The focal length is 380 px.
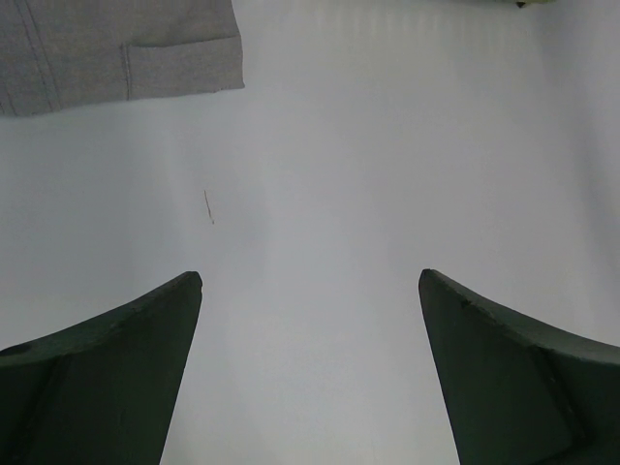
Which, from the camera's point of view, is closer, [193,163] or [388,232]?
[193,163]

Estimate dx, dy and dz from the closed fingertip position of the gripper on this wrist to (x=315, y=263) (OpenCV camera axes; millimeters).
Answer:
(5, 12, 164)

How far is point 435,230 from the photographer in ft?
1.171

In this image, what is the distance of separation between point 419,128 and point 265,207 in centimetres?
16.3

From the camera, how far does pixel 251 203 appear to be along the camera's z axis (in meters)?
0.293

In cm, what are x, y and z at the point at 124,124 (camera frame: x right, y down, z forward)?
(-13.0, -7.1, 25.9)

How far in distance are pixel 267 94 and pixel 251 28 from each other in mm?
50

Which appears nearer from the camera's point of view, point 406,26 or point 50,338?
point 50,338

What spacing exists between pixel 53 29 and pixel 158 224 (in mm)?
129

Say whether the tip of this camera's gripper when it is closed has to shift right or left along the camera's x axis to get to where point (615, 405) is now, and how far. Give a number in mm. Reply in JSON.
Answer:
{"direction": "right", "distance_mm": 45}

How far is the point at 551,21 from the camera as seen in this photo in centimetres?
40.4

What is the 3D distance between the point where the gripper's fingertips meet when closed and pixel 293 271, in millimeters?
159

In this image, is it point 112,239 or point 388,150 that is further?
point 388,150

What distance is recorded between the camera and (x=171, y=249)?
27.3 cm

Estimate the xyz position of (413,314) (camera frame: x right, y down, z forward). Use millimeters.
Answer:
(95, 81, 351)

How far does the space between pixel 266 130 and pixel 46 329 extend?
0.208m

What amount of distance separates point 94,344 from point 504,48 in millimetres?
439

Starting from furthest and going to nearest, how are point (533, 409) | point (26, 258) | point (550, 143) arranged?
point (550, 143), point (26, 258), point (533, 409)

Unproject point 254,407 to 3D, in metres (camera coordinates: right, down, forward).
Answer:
(-0.046, 0.144, 0.300)

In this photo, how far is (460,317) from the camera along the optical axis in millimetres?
108

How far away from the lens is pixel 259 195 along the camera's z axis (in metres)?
0.295

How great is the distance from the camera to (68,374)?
0.068 meters

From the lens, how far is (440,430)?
14.60 inches

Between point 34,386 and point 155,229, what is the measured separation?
0.221m

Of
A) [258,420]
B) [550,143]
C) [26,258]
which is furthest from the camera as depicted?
[550,143]

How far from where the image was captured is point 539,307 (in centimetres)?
41.4

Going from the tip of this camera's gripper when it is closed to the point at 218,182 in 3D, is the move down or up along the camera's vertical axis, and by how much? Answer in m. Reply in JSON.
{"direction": "up", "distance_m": 0.052}
